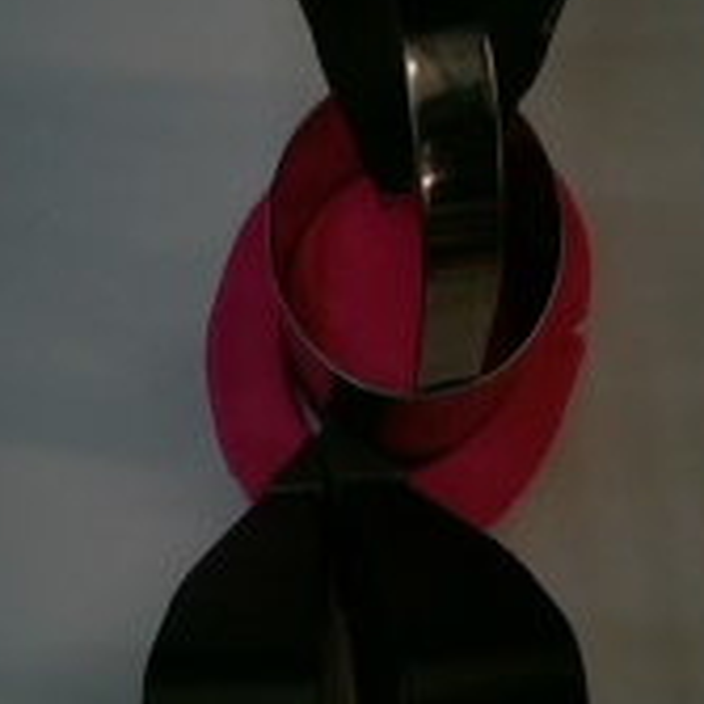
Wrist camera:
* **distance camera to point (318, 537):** 10.3 cm
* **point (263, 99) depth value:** 16.9 cm
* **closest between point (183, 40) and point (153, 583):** point (153, 583)
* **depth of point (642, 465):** 14.4 cm
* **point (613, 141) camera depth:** 16.6 cm
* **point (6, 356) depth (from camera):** 14.7 cm
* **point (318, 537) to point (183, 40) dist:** 11.7 cm
